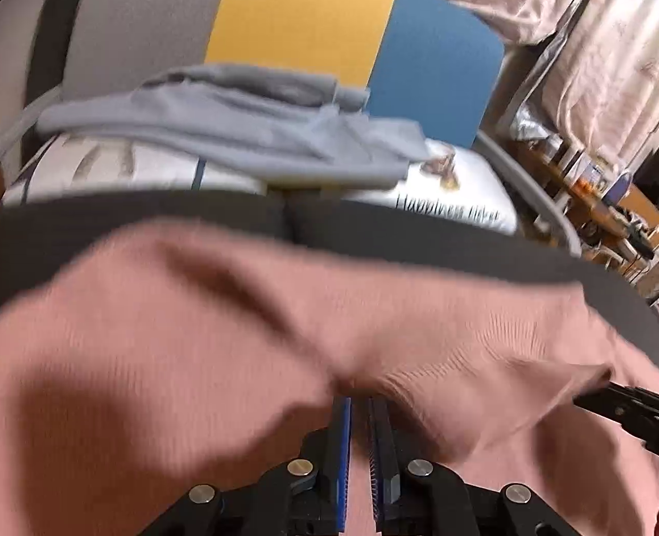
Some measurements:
Identify the one closer to the camera: the grey garment at pixel (233, 119) or the spot at pixel (204, 298).
=> The spot at pixel (204, 298).
Is the pink ribbed garment at pixel (264, 320) less than 0.2 m from the camera?
=> Yes.
How far is the spot at pixel (539, 283) from me, looking through this camera?
=> 0.313 m.
From the camera, how far is the spot at pixel (275, 61)?
=> 0.585 m.
Is the spot at pixel (131, 304) or the spot at pixel (477, 207) the nearer one?
=> The spot at pixel (131, 304).
Quick one: the spot at pixel (480, 298) or the spot at pixel (387, 107), which is farther out from the camera?
=> The spot at pixel (387, 107).
Calculate the distance from the grey garment at pixel (233, 119) to the pink ribbed garment at pixel (264, 320).
=> 0.457 m.
The spot at pixel (204, 298) from the spot at pixel (480, 298), distance?
=> 0.174 m.
